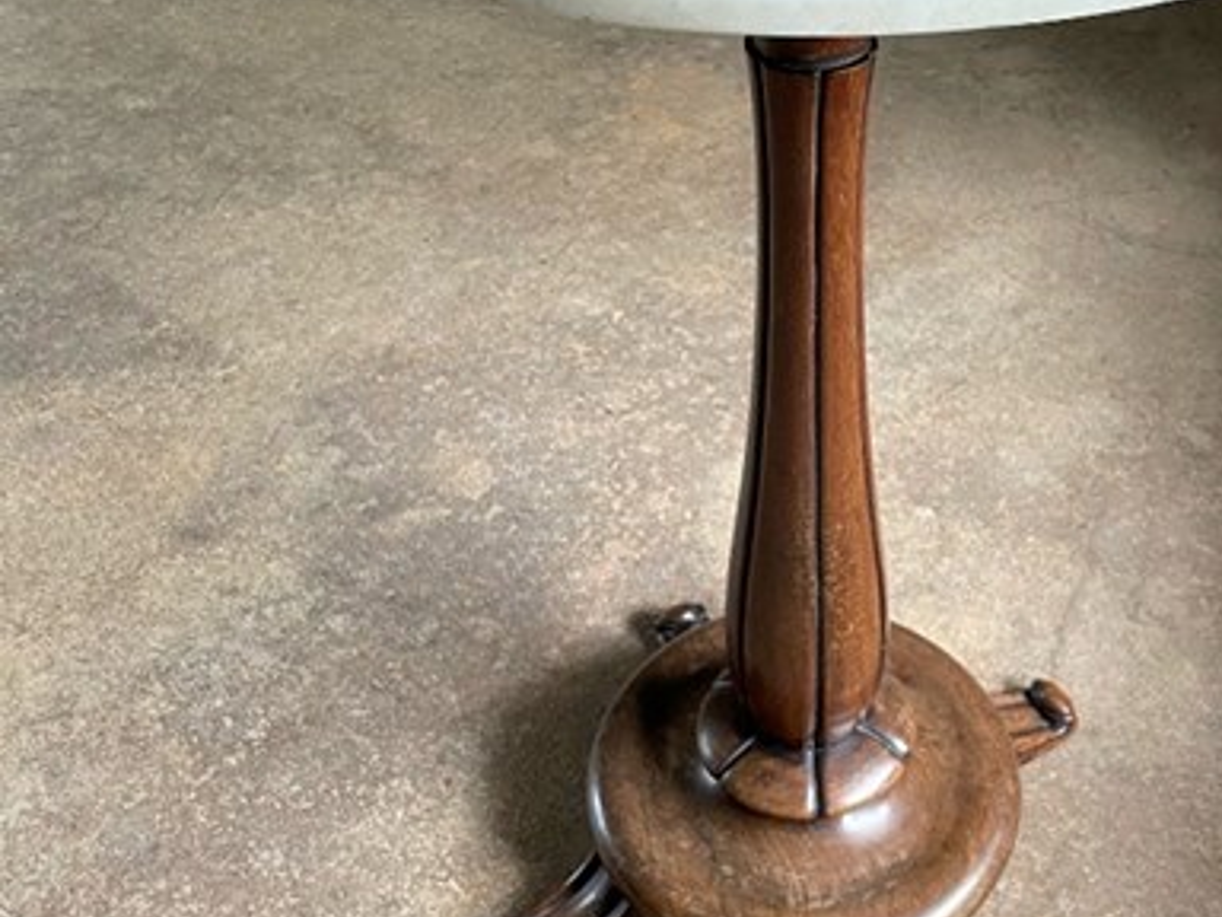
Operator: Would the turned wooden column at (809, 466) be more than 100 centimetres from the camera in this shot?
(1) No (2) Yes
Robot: 2
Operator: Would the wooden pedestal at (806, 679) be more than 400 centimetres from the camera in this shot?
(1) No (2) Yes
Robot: 1
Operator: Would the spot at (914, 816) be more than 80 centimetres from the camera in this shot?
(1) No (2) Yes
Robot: 2
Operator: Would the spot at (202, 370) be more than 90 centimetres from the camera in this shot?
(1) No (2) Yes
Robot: 2
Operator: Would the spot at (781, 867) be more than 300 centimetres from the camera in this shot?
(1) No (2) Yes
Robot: 1
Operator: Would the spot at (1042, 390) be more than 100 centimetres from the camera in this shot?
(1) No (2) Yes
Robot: 2
